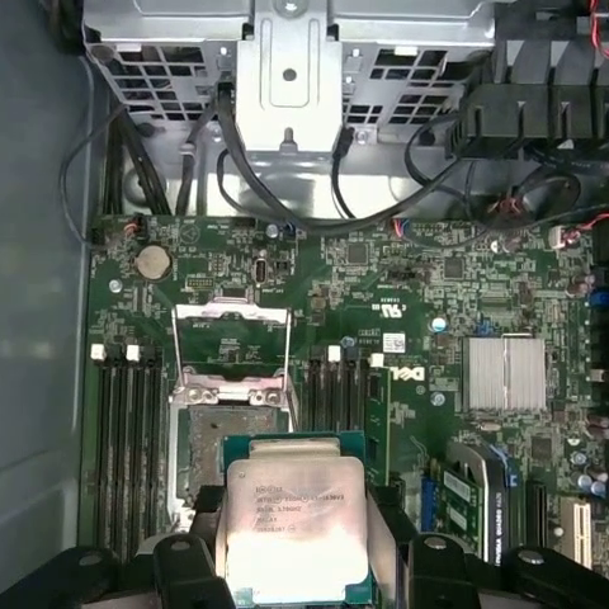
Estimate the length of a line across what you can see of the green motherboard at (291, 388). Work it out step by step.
Physical size: about 30.0 cm
Edges: (85, 384), (590, 394)
Size in pixels = sqrt((590 - 85)^2 + (394 - 384)^2) = 505 px
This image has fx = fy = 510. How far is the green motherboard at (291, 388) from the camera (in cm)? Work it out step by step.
Distance from the camera = focal length * physical size / size in pixels = 510 * 30.0 / 505 = 30.3 cm
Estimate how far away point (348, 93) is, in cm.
27.8
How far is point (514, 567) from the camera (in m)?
0.103
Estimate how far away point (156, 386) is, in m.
0.297
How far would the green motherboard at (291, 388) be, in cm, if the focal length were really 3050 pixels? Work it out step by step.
Distance from the camera = focal length * physical size / size in pixels = 3050 * 30.0 / 505 = 181.2 cm
